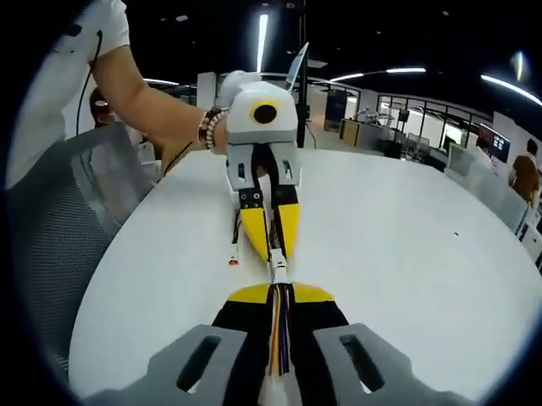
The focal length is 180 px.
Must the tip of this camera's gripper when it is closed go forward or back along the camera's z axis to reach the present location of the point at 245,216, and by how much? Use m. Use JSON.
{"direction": "forward", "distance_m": 0.031}

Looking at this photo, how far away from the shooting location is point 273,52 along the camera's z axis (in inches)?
138.77

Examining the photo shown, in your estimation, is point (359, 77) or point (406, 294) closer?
point (406, 294)

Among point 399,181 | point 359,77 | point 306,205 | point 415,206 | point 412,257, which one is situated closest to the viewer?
point 412,257

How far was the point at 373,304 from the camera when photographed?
5.19 inches

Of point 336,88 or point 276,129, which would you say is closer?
point 276,129

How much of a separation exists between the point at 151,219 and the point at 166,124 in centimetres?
15.6

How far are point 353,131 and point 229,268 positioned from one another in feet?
16.156

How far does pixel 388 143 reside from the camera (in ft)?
12.270

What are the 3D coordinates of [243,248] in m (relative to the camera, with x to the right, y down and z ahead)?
(-0.038, 0.047, 0.192)

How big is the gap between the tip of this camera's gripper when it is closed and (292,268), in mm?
44

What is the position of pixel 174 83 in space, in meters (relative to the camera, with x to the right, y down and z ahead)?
(-3.298, -3.907, 3.972)

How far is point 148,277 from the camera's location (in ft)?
0.455

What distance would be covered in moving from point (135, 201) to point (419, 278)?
452 mm

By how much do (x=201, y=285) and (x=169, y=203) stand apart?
0.176m

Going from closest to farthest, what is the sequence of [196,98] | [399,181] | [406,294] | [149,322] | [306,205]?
[149,322]
[406,294]
[306,205]
[399,181]
[196,98]

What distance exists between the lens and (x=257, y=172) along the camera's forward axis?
0.224 meters

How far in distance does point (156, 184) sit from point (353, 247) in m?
0.383

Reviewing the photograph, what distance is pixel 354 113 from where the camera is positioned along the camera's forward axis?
4.935 meters

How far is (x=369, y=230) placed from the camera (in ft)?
0.749

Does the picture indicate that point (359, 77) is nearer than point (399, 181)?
No

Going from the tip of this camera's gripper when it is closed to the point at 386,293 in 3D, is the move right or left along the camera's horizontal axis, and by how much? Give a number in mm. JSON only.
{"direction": "right", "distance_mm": 98}

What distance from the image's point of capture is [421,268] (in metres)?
0.162

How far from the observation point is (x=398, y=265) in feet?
0.559

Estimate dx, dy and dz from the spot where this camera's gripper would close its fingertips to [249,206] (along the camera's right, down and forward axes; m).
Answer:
(-0.037, -0.054, 0.035)

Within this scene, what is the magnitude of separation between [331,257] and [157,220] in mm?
241

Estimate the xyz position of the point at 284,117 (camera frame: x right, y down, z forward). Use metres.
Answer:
(0.007, -0.091, 0.169)
